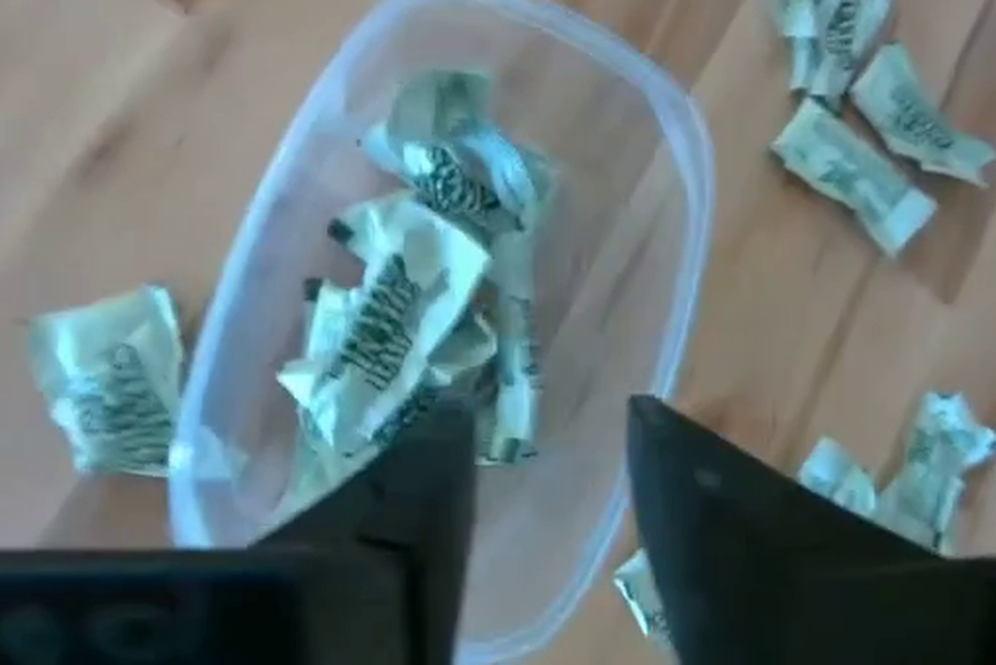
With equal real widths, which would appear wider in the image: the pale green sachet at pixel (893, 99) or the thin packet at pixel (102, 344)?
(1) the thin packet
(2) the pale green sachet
1
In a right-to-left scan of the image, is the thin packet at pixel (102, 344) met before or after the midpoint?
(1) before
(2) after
2
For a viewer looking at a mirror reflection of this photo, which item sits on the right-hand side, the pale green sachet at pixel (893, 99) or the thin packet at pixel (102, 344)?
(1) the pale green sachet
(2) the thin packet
2
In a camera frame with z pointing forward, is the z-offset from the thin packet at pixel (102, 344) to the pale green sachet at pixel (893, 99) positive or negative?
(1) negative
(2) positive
2
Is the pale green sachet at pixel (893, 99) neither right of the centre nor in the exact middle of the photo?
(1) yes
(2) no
2
